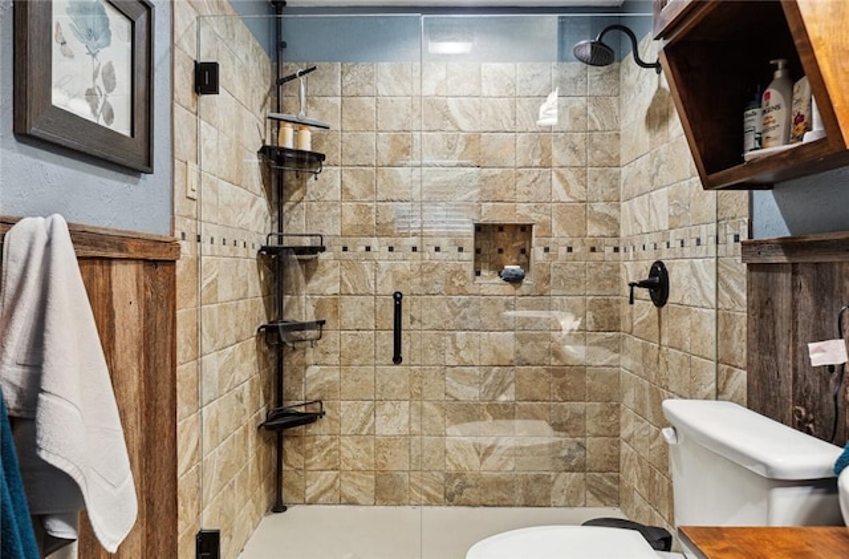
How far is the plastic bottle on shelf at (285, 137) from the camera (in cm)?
243.9
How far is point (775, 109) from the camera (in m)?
1.281
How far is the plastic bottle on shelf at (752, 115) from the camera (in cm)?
135.7
